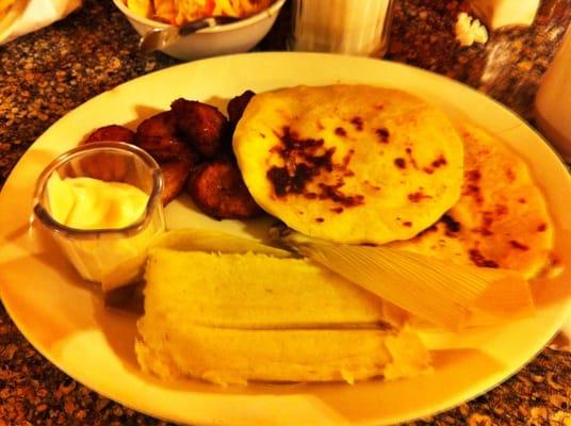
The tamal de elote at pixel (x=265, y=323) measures 2.1 inches across.
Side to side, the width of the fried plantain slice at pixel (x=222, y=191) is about 1.5 inches.
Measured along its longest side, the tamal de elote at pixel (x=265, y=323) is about 4.9 inches.
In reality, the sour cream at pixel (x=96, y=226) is 1.8 inches wide.
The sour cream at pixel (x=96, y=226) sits 15.8 inches from the camera.
